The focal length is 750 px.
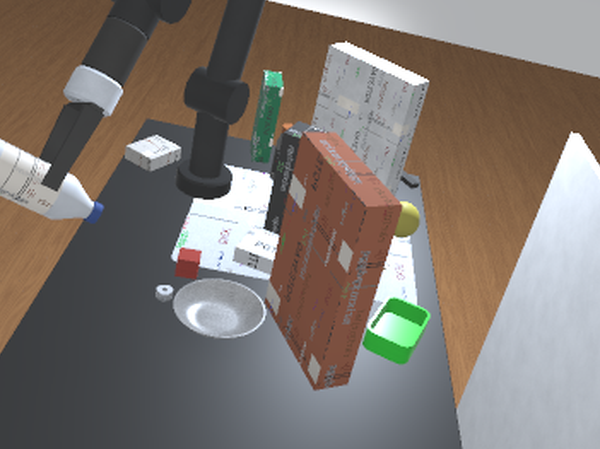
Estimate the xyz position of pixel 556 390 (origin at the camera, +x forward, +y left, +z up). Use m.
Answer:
(1.456, -0.503, -0.326)

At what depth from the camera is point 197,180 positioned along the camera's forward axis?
4.642 ft

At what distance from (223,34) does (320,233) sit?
491 mm

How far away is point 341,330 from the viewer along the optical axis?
39.61 inches

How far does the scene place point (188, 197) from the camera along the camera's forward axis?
1.43m

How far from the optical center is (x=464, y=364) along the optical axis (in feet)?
8.11

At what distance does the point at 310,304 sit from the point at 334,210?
155 millimetres

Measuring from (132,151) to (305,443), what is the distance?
2.434 feet

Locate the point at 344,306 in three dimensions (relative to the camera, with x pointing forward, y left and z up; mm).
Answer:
(982, -58, -107)

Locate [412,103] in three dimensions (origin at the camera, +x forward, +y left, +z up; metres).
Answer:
(1.388, -0.211, 0.227)

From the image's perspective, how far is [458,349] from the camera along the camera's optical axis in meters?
2.53

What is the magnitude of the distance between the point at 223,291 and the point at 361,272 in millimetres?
303

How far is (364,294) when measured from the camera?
985 mm

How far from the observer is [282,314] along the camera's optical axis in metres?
1.14

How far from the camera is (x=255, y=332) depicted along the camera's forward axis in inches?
44.79

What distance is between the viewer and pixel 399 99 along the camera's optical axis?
1.39 metres
